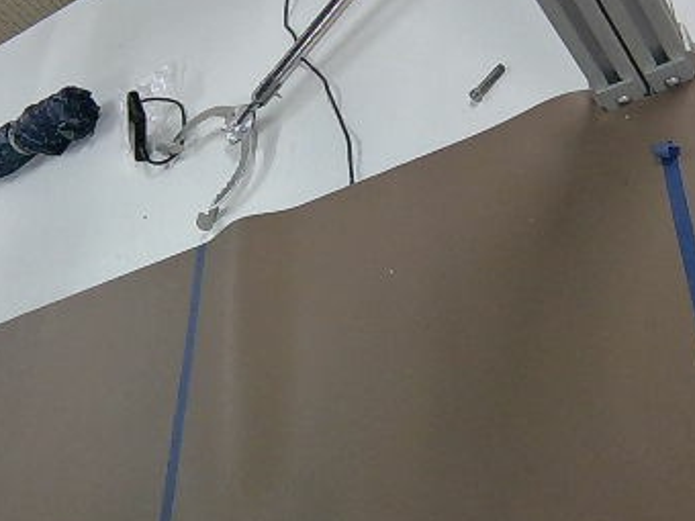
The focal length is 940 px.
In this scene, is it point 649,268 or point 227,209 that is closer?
point 649,268

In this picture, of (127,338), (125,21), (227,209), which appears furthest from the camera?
(125,21)

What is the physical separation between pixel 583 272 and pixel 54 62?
106.4 cm

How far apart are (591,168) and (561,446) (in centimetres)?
18.8

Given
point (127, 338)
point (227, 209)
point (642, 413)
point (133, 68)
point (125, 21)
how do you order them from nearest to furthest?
point (642, 413) < point (127, 338) < point (227, 209) < point (133, 68) < point (125, 21)

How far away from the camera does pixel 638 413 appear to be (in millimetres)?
519

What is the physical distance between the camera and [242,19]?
116.7cm

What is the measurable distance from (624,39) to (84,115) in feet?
2.76

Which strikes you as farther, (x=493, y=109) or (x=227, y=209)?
(x=227, y=209)

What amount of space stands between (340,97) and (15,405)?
0.43 meters

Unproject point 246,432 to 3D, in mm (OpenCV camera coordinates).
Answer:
(-72, 122, 685)

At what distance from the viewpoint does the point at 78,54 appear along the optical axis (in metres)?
1.38

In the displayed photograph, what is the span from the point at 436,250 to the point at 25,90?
96.9cm

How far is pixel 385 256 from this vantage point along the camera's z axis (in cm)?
68.7

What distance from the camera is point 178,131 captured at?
3.658 feet

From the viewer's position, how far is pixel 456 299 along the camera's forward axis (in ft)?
2.07

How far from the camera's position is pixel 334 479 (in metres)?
0.62

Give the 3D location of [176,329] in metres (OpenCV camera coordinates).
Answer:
(-0.140, 0.057, 0.785)

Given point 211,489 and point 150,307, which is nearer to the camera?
point 211,489

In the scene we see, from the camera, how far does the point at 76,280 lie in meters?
1.10

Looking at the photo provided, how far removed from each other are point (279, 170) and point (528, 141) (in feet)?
1.25

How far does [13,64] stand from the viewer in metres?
1.50

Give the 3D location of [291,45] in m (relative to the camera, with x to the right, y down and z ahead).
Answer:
(-0.064, -0.246, 1.074)
